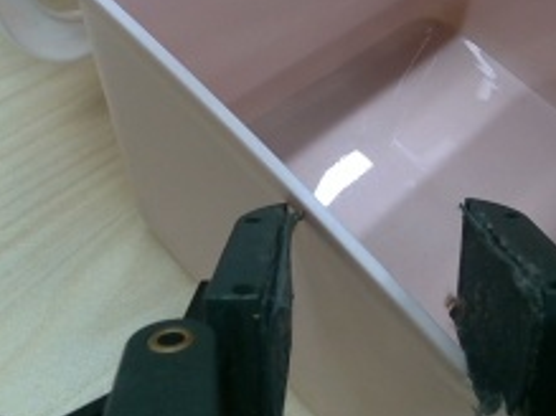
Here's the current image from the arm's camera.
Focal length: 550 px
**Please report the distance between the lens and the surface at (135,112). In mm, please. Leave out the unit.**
164

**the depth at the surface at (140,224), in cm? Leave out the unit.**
23.5

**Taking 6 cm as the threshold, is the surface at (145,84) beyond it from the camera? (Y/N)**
Y

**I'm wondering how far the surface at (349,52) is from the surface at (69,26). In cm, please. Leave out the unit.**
13.5

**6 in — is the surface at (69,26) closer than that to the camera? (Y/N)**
N

